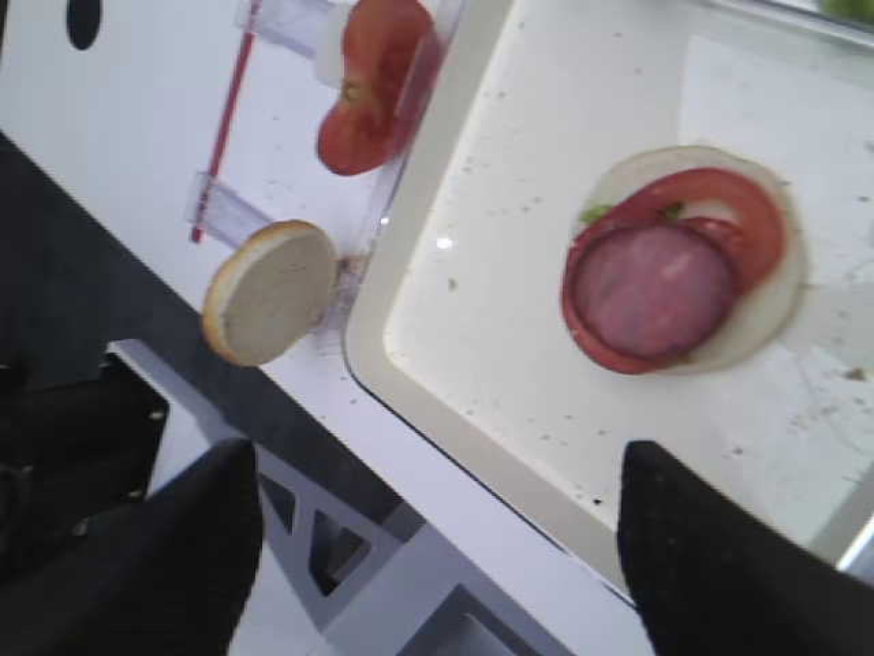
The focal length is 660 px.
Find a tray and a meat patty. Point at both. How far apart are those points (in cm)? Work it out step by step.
Tray: pixel (556, 89), depth ≈ 31.2 cm
Meat patty: pixel (653, 293), depth ≈ 25.5 cm
Gap across the image ≈ 10.0 cm
Depth gap = 31.2 − 25.5 = 5.7 cm
Distance = √(gap across the image² + depth gap²) = √(10.0² + 5.7²) = 11.5 cm
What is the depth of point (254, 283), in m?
0.345
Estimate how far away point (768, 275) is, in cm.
25.1
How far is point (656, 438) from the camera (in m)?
0.299
